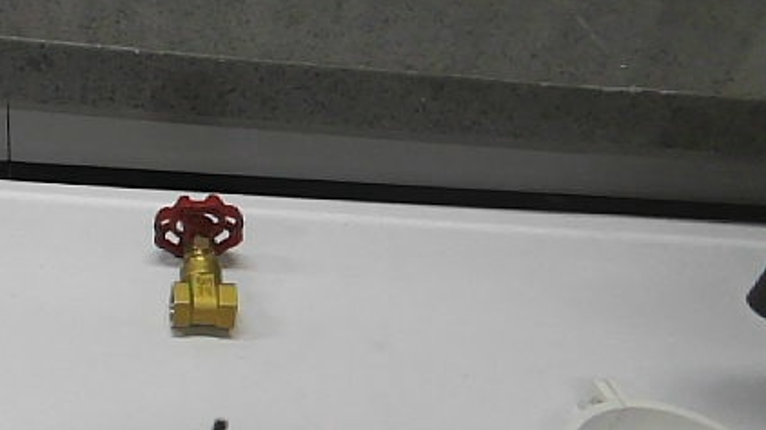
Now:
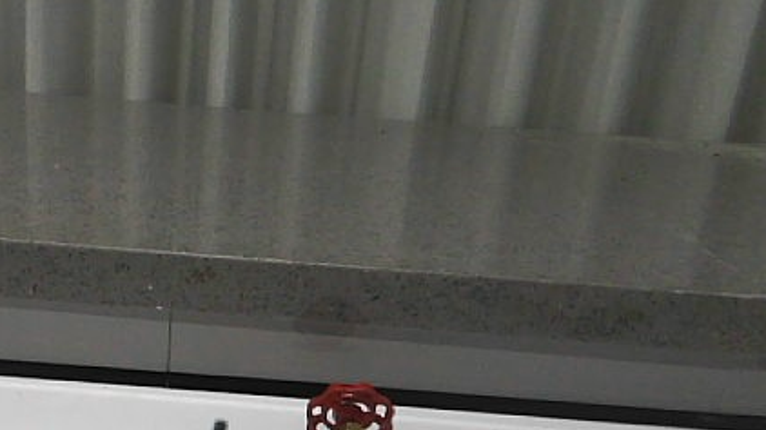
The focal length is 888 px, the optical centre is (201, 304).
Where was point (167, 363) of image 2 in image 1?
[8, 152]
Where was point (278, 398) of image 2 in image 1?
[125, 190]
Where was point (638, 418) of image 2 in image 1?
[485, 204]
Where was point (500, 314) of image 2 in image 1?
[361, 106]
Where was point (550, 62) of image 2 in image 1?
out of view
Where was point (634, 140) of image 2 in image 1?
out of view
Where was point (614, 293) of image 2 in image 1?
[478, 84]
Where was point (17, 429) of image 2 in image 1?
out of view
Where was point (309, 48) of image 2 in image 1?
out of view
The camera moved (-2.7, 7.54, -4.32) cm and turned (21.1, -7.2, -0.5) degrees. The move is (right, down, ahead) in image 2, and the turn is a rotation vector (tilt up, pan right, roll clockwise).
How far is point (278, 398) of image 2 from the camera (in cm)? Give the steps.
Same point in image 1: (125, 190)
Lens distortion: small
Corrected for the turn = (125, 190) rotated by (-21.1, 7.2, 0.5) degrees = (237, 522)
Disparity in y = 522 - 398 = 124 px
Pixels from centre = 522 - 304 = 218 px
Depth = (focal length · move down - pixels from centre · move ahead) / disparity = (888 · 7.54 - 218 · (-4.32)) / 124 = (6695.52 - (-941.76)) / 124 = 7637.28 / 124 = 61.6 cm
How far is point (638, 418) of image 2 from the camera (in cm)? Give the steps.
Same point in image 1: (485, 204)
Lens distortion: small
Corrected for the turn = (485, 204) rotated by (-21.1, 7.2, 0.5) degrees = (625, 544)
Disparity in y = 544 - 418 = 126 px
Pixels from centre = 544 - 304 = 240 px
Depth = (focal length · move down - pixels from centre · move ahead) / disparity = (888 · 7.54 - 240 · (-4.32)) / 126 = (6695.52 - (-1036.8)) / 126 = 7732.32 / 126 = 61.4 cm
